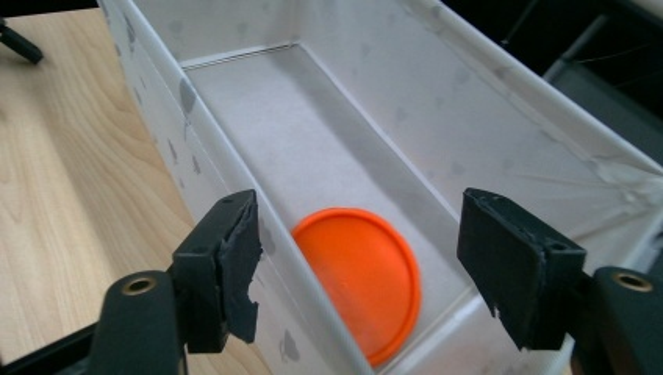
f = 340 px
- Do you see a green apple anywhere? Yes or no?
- No.
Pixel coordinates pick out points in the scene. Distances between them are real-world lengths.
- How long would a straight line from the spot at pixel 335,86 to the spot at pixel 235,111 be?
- 0.154 meters.
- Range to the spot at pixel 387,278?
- 0.344 meters.
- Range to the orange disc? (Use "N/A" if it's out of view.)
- 0.341 meters.
